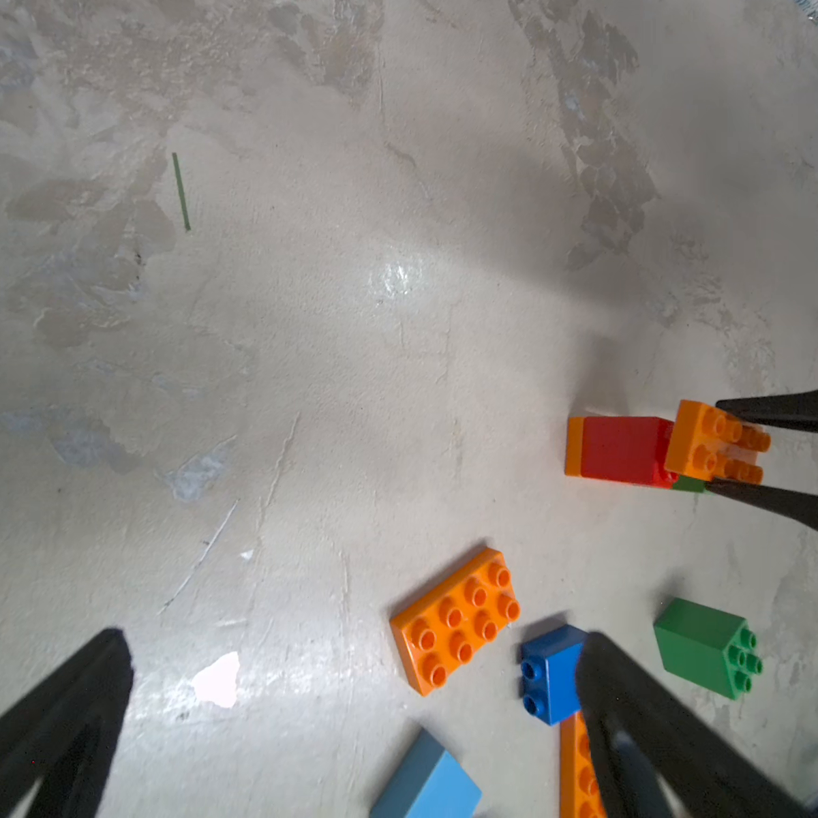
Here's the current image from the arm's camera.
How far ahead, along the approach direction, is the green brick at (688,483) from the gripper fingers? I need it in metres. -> Looks like 0.123 metres.
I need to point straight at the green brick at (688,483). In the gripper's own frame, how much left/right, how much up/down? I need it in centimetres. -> It's 16.6 centimetres right and 5.1 centimetres down in the gripper's frame.
